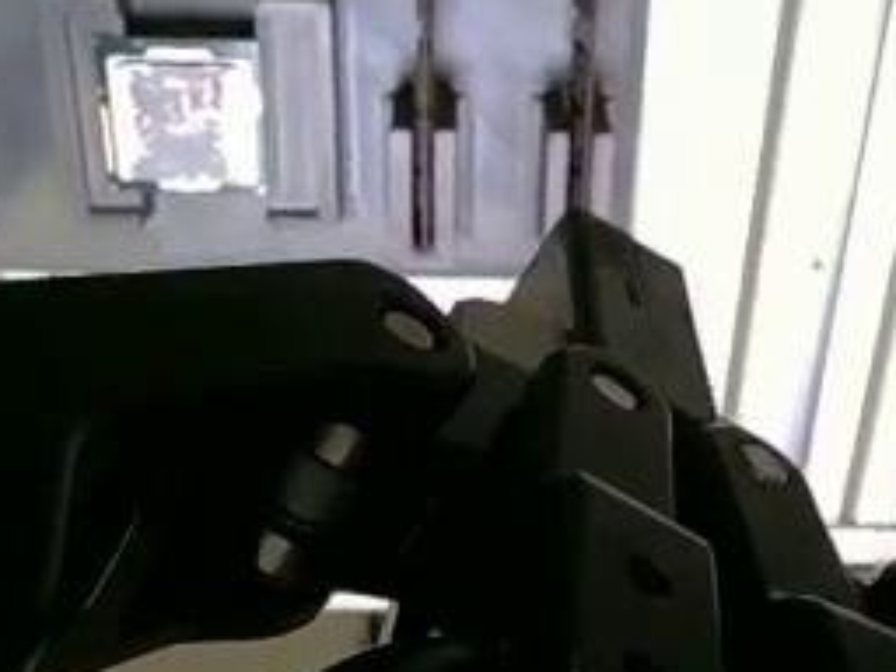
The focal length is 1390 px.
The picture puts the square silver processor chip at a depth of 12 in.
